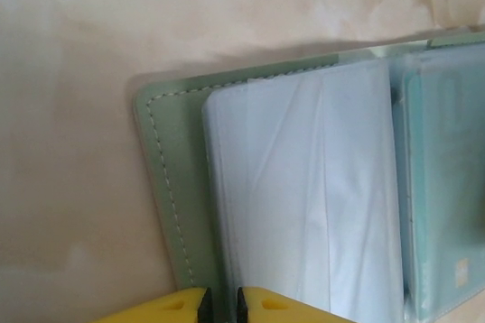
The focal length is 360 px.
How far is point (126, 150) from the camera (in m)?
0.081
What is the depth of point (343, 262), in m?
0.107
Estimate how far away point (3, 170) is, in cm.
7.0
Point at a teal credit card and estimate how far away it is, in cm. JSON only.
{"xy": [452, 106], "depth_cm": 11.9}
